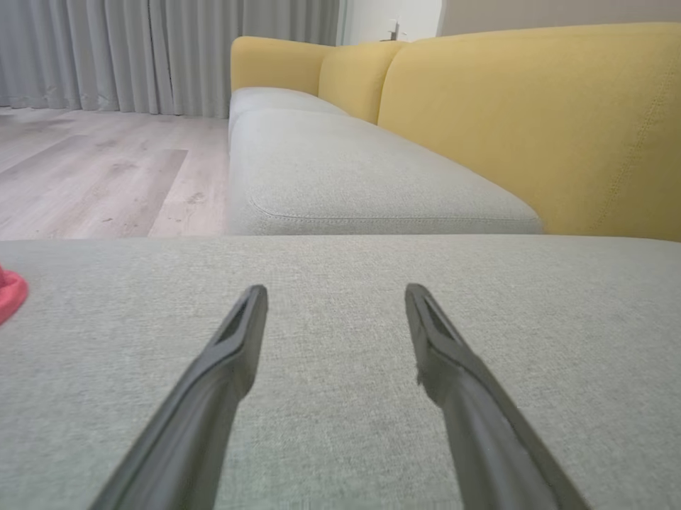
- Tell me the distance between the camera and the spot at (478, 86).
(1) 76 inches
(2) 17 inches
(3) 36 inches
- (3)
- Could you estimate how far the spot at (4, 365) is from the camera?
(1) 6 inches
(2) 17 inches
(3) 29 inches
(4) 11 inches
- (1)
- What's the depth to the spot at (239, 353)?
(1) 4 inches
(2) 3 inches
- (2)
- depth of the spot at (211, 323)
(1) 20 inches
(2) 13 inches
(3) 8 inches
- (3)
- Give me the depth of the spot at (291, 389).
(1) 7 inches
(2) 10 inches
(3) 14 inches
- (1)
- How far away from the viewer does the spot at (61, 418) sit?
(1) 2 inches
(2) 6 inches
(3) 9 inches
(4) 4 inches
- (2)
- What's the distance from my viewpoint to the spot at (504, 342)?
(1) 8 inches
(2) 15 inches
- (1)
